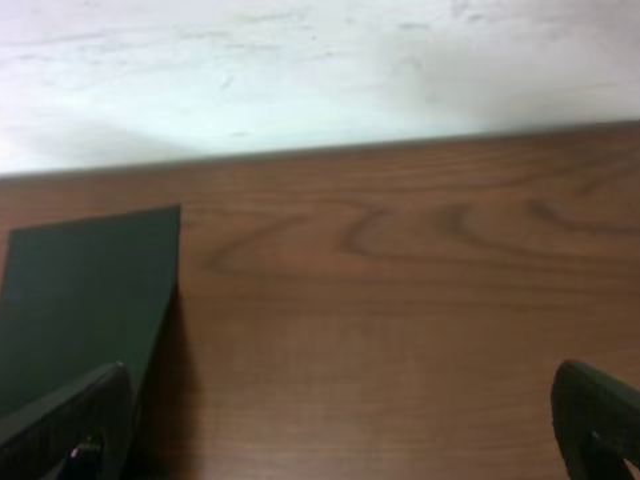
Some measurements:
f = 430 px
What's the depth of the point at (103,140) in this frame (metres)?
around 0.46 m

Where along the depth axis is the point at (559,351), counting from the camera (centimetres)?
around 33 cm

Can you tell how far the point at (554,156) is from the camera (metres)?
around 0.38 m

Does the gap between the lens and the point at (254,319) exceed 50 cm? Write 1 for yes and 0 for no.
0

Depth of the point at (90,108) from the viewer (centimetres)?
around 41 cm

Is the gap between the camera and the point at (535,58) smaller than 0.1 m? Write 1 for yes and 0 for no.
0

